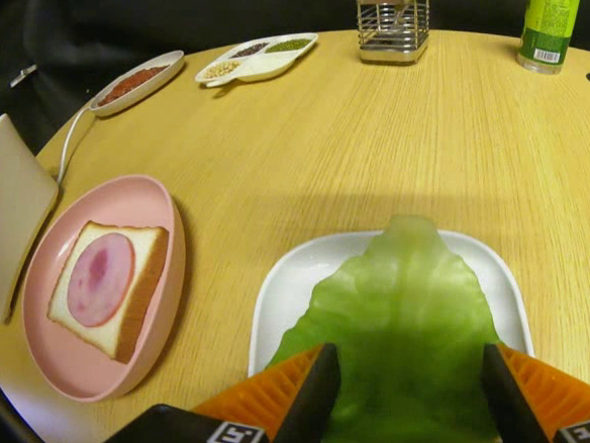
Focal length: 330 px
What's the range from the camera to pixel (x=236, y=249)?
about 0.225 metres
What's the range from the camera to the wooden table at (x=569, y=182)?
about 0.175 metres
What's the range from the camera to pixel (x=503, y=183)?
about 0.192 metres
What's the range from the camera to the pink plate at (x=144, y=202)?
about 0.262 metres
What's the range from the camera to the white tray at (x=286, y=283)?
about 0.188 metres
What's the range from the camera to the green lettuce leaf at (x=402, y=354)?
about 0.131 metres
